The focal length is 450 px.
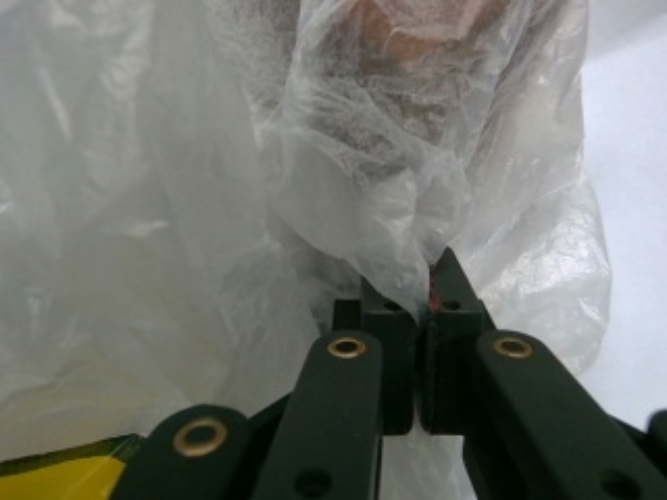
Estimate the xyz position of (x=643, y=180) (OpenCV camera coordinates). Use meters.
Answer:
(0.092, -0.021, 0.129)

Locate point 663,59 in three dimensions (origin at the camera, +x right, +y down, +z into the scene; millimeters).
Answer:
(112, -65, 146)

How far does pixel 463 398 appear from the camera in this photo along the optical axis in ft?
0.255

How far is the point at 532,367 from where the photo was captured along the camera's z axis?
0.066m

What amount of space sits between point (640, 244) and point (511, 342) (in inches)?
3.13

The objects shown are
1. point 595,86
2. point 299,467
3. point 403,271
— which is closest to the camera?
point 299,467

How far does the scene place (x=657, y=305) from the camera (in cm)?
12.0

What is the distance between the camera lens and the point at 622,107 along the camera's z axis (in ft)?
0.455

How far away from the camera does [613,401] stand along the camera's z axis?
11.5 centimetres

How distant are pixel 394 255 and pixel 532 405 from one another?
0.129ft

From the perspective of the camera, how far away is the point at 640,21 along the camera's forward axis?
0.501ft

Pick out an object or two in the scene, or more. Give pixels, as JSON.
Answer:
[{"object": "plastic bag", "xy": [128, 209]}]

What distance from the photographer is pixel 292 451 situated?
0.053 m

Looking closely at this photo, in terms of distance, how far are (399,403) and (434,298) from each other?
2.0cm

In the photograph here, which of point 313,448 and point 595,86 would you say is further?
point 595,86

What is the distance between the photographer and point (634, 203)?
4.97 inches

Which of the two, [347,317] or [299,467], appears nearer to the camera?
[299,467]

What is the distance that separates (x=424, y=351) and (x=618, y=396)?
6.9 cm
